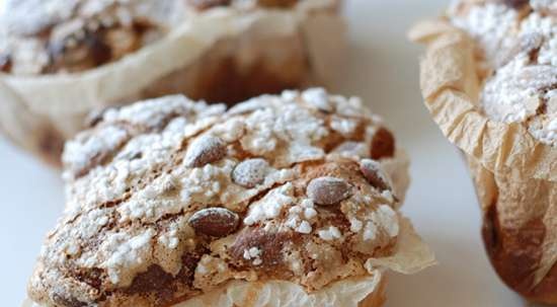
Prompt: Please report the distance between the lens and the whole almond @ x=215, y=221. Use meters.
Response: 0.580 meters

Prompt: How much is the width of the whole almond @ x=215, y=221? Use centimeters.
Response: 1.3 centimeters

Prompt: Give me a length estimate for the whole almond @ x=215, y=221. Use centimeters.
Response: 2.2 centimeters

